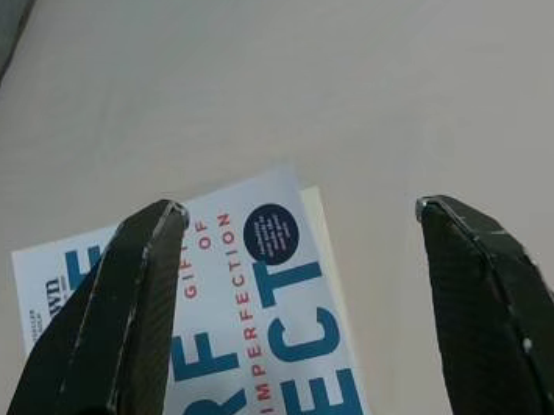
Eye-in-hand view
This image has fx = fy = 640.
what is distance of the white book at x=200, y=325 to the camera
Approximately 370 millimetres.
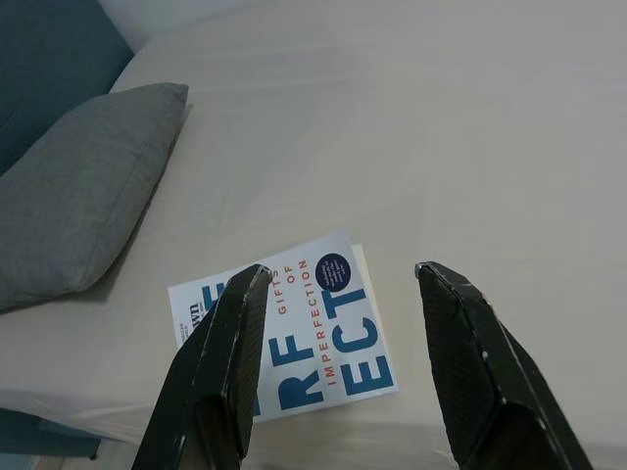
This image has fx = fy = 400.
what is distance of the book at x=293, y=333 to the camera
Approximately 362 millimetres.
